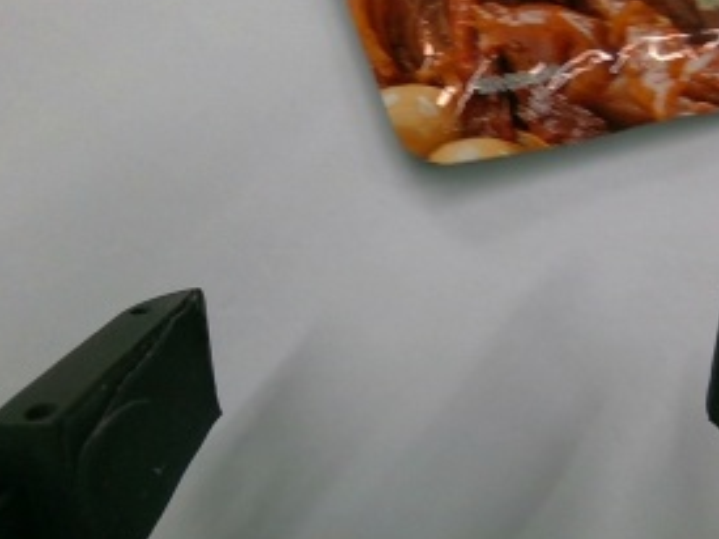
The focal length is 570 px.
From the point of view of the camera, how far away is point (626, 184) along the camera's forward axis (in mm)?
148

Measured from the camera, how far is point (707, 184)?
148 millimetres

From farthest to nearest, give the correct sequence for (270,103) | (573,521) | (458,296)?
(270,103) > (458,296) > (573,521)

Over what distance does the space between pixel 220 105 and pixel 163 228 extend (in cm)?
3.9

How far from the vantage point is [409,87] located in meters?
0.149

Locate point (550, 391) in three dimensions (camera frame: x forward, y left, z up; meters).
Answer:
(0.125, -0.043, -0.028)

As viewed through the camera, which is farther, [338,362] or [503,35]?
[503,35]

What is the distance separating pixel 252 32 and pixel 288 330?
93mm

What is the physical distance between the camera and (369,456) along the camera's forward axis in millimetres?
121

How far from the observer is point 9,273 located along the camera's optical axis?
139 millimetres

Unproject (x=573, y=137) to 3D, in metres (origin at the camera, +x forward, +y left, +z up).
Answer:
(0.145, -0.056, 0.035)

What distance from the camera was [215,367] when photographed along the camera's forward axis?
5.07 inches

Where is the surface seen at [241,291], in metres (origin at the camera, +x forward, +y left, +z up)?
(0.136, 0.027, -0.005)

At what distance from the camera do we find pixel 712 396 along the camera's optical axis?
0.298 ft

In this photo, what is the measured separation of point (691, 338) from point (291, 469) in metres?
0.098

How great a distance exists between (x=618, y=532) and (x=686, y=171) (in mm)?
97

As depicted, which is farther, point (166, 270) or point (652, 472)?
point (166, 270)

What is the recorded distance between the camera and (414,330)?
13.2 cm

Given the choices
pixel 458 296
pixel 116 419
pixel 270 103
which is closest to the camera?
pixel 116 419

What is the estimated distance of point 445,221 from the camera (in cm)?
14.4

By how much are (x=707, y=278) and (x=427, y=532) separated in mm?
93

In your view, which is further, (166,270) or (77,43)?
(77,43)

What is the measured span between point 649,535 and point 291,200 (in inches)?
4.40
